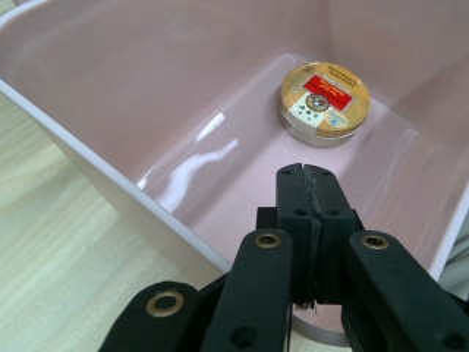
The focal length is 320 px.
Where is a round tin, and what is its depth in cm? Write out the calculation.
Location: (324, 91)
Opposite edges: (280, 104), (368, 104)
Span in pixels = 368 - 280 = 88 px
Physical span ≈ 6.6 cm
Depth = focal length × physical span / span in pixels = 320 × 6.6 / 88 = 24.0 cm
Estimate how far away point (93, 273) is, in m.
0.19
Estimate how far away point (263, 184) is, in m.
0.23
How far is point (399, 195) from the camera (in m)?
0.23
